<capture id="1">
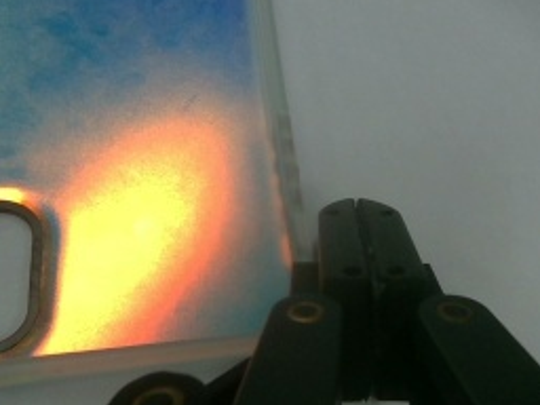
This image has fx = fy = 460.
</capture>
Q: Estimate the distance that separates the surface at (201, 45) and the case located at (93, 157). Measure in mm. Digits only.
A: 42
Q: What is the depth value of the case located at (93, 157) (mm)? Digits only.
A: 105
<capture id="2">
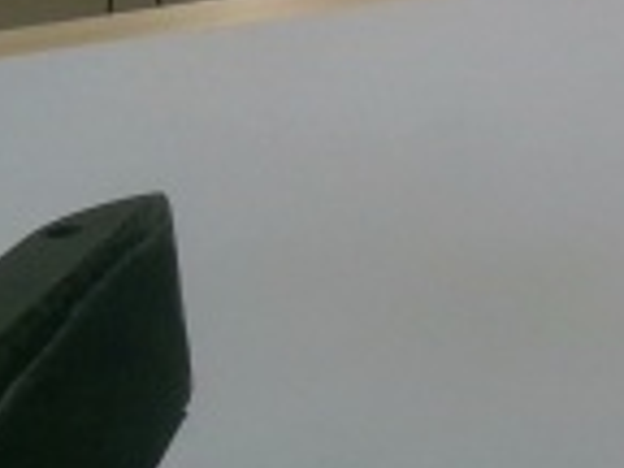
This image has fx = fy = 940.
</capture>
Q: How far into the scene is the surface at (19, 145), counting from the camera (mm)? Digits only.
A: 358
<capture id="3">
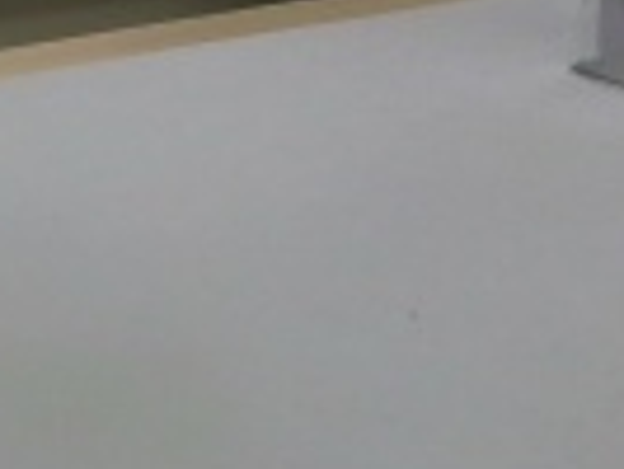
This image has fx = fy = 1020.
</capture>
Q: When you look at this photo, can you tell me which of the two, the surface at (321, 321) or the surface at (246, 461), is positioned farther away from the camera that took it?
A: surface at (321, 321)
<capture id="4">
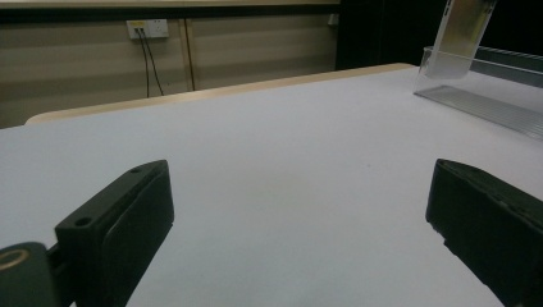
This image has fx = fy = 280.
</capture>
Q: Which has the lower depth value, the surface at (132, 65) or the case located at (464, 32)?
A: case located at (464, 32)
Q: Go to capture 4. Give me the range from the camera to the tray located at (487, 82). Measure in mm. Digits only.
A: 359
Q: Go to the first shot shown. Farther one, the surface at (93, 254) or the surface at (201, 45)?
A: surface at (201, 45)
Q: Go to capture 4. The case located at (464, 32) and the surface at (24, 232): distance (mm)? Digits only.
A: 567
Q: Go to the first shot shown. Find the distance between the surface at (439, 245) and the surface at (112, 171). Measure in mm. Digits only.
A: 85
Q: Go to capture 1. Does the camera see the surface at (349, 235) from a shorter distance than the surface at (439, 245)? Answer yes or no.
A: yes
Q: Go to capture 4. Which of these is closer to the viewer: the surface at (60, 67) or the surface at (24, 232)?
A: surface at (24, 232)
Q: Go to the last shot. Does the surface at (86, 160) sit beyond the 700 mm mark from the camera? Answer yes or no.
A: no
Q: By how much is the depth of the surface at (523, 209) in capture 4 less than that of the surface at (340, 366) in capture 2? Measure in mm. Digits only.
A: 182
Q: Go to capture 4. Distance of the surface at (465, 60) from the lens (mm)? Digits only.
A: 375
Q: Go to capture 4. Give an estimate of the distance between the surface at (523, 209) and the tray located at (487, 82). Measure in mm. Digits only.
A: 385
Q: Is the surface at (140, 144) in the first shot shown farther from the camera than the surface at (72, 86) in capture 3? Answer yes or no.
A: no
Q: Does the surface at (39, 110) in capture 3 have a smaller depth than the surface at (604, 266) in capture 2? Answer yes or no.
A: no
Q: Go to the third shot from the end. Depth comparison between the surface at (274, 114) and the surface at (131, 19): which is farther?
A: surface at (131, 19)
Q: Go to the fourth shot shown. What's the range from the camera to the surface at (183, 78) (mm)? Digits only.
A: 1457
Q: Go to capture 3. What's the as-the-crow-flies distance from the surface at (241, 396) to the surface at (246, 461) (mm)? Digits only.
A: 25
